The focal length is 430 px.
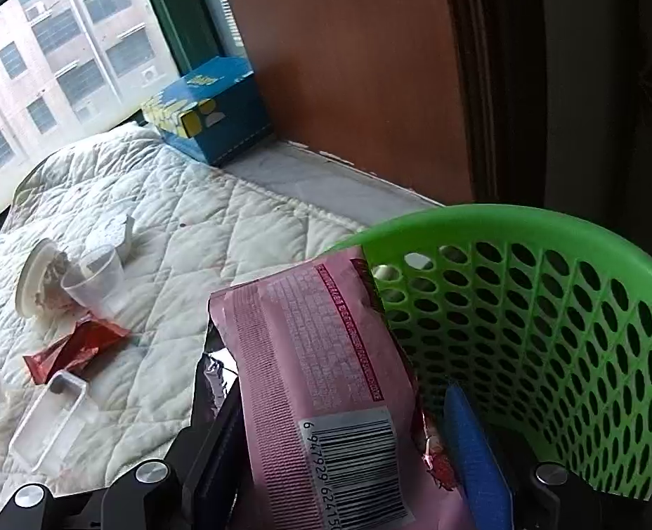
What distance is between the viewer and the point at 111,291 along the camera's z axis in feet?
1.297

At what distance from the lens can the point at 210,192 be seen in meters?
0.483

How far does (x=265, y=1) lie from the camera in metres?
0.361

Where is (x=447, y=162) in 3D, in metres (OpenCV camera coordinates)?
(0.092, -0.080, 0.317)

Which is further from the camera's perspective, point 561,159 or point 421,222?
point 561,159

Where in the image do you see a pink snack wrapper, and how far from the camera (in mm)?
(338, 429), 96 mm

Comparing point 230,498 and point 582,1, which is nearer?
point 230,498

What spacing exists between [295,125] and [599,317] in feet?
1.230

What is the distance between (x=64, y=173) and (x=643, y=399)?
0.885 m

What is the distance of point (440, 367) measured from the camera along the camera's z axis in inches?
13.76

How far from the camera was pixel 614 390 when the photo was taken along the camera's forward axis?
242 mm

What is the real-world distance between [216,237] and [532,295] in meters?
0.289

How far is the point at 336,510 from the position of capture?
0.285 ft

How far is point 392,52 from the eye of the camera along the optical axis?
0.286m

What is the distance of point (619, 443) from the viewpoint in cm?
23.4

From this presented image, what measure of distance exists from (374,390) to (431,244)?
18.3 centimetres

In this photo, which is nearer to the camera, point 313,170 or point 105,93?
point 313,170

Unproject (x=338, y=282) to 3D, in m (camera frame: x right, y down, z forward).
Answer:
(0.004, 0.005, 0.138)
